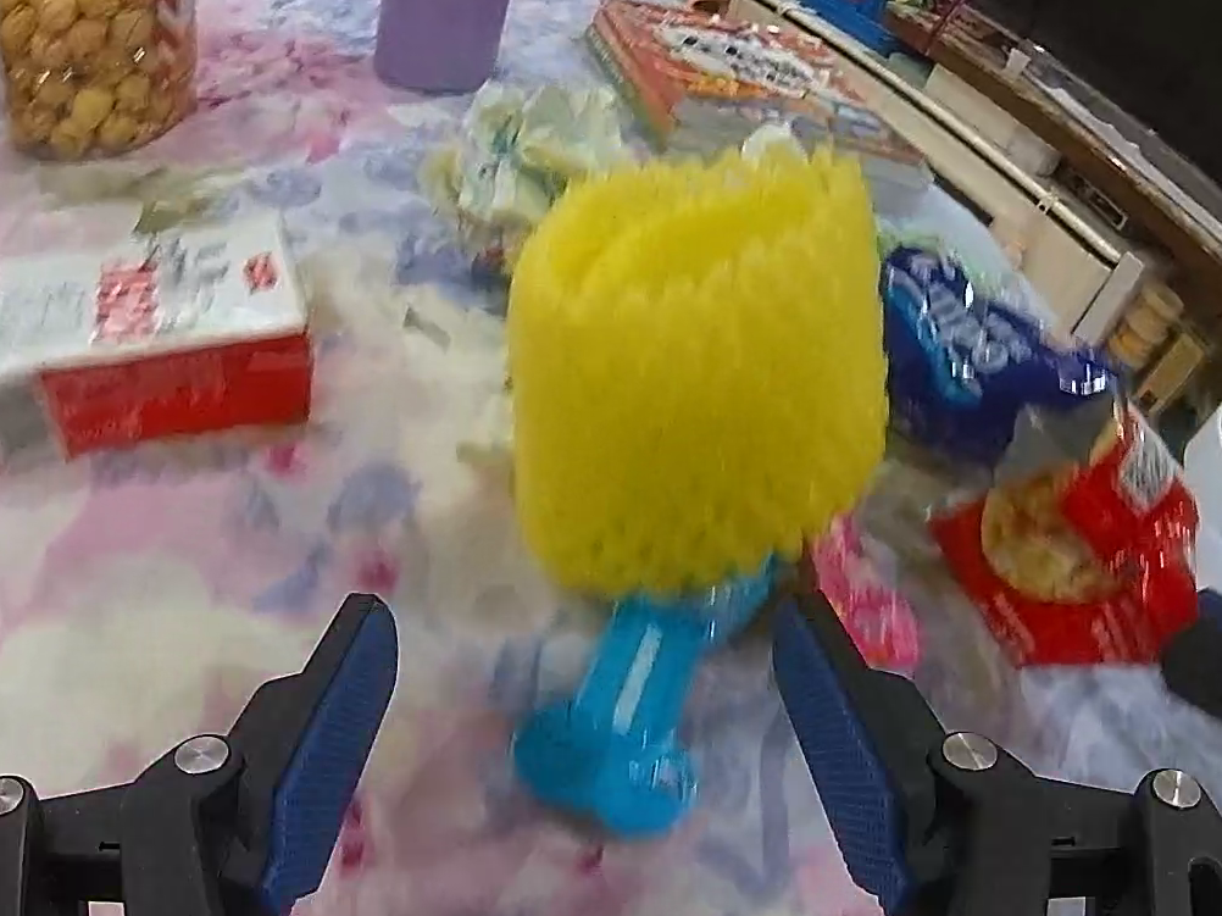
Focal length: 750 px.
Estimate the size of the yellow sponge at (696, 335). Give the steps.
Actual size ≈ 8.1 cm
Opposite edges: (688, 162), (708, 586)
Size in the image = sqrt((708 - 688)^2 + (586 - 162)^2) = 424 px
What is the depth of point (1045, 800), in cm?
6.2
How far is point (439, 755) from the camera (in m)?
0.133
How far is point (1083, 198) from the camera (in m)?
1.132
